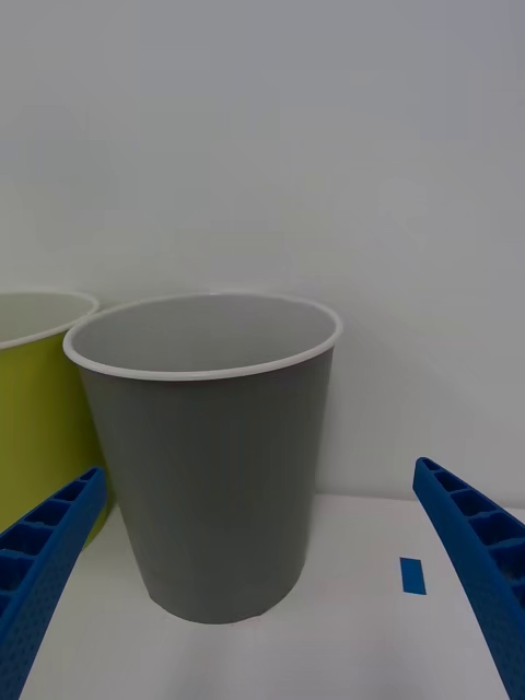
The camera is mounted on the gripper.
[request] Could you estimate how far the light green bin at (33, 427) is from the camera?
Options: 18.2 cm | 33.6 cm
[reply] 33.6 cm
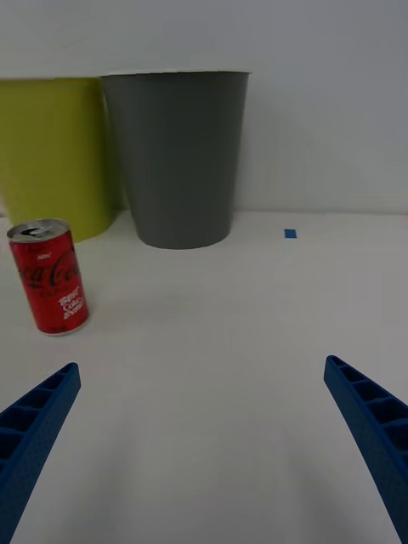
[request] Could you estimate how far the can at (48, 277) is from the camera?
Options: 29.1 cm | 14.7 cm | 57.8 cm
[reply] 29.1 cm
